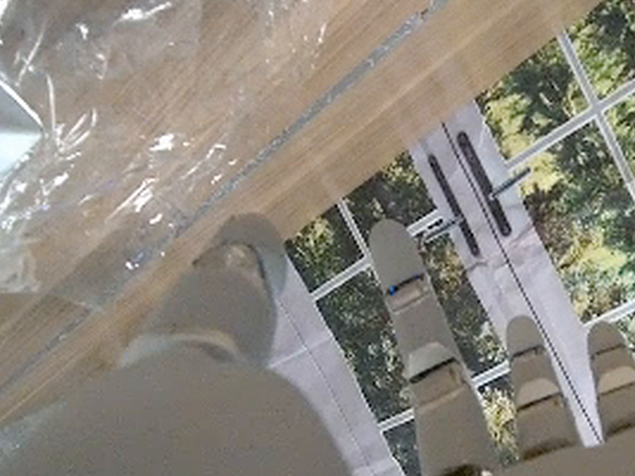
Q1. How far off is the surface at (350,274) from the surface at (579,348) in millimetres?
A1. 316

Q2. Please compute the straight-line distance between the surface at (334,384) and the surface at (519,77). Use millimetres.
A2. 456

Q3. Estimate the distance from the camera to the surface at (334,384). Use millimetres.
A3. 774

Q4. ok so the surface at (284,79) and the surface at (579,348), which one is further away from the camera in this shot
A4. surface at (579,348)

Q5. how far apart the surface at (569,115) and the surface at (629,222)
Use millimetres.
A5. 127

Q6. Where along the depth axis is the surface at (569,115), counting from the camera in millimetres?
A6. 548

